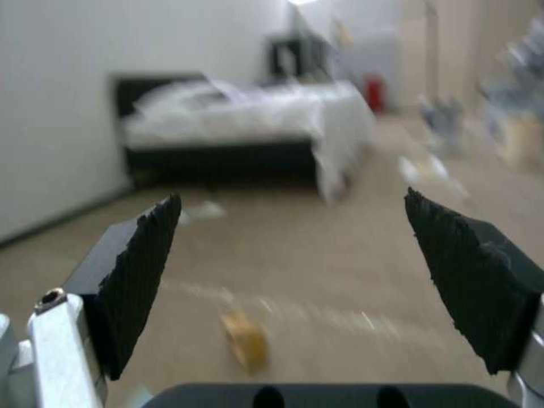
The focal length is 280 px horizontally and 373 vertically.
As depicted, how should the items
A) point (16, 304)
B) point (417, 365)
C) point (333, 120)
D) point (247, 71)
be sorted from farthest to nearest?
point (247, 71)
point (333, 120)
point (16, 304)
point (417, 365)

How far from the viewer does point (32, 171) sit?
200.2 cm

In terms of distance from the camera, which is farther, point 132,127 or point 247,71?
point 247,71

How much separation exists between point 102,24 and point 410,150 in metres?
3.03

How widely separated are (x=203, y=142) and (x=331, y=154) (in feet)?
3.49

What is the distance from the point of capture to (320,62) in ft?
18.85

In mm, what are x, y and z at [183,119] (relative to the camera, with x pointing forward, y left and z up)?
(2325, 757, 533)

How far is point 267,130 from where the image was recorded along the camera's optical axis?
197.6 centimetres

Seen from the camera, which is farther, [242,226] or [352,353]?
[242,226]

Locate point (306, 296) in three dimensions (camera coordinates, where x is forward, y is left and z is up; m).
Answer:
(1.061, -0.130, -0.269)

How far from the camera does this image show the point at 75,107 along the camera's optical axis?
225.6cm

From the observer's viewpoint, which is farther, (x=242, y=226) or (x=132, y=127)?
(x=132, y=127)

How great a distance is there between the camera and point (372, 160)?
2645 mm

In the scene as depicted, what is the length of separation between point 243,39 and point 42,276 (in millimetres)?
3981

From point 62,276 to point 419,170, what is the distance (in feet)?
8.05

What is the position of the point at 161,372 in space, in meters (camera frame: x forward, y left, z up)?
(0.835, 0.341, -0.387)

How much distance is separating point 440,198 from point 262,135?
1206 mm

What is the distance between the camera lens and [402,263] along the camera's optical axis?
1167 mm

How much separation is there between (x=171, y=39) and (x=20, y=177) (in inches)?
74.67

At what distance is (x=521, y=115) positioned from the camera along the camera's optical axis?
203.7 centimetres

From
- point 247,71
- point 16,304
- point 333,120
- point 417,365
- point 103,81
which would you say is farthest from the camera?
point 247,71

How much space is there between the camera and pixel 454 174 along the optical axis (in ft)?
6.69

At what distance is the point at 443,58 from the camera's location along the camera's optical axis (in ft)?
16.32
